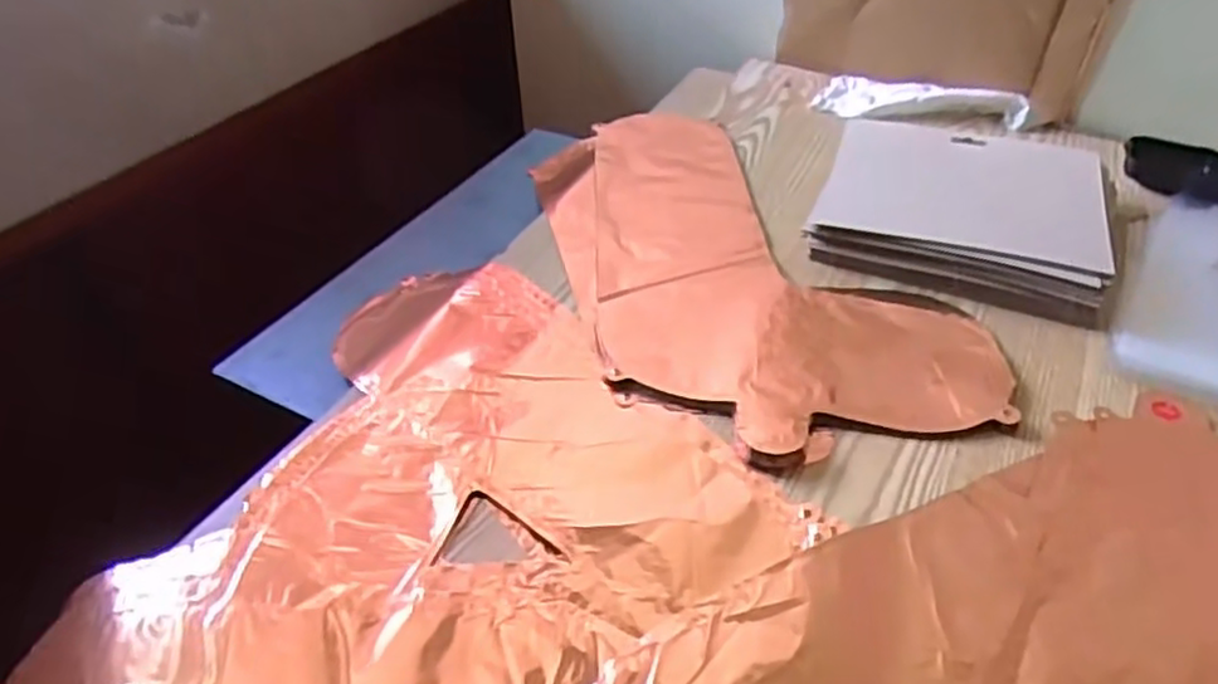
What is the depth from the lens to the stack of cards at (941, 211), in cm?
61.9
